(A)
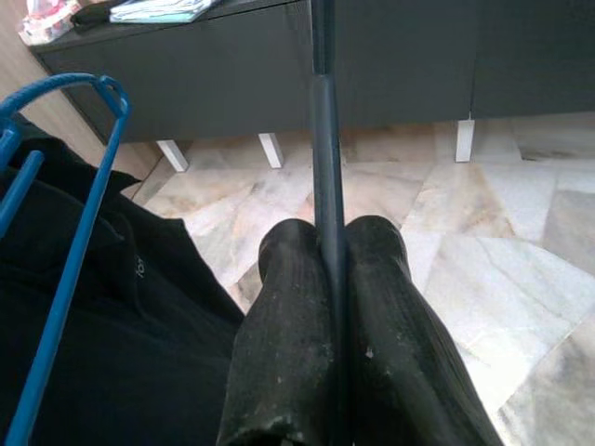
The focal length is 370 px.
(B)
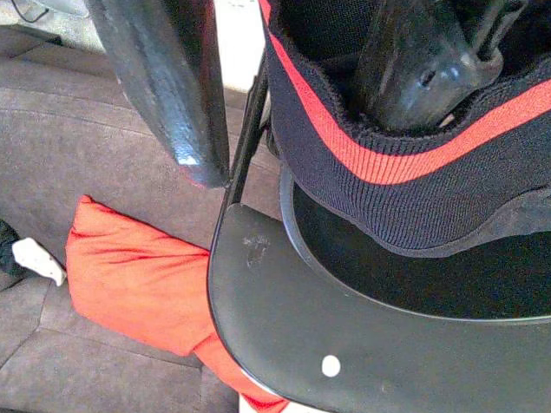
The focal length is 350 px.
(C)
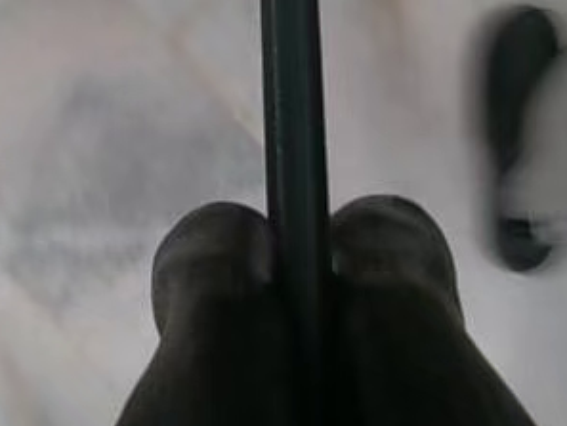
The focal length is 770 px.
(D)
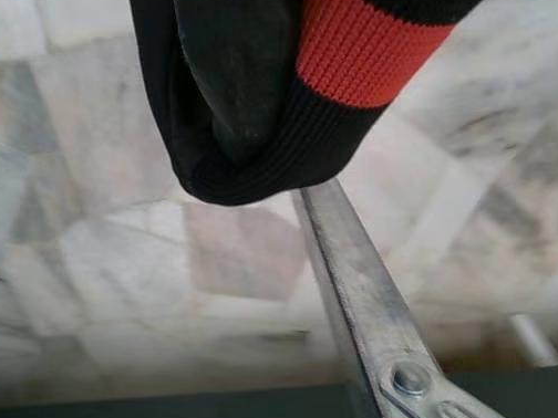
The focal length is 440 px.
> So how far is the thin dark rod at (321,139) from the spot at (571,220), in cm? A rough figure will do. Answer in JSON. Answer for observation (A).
{"answer_cm": 100}
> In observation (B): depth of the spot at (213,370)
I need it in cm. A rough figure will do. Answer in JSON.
{"answer_cm": 75}
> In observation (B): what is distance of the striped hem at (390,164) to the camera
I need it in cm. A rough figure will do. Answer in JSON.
{"answer_cm": 7}
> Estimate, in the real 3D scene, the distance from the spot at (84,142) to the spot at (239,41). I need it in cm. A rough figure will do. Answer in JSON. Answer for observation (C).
{"answer_cm": 15}
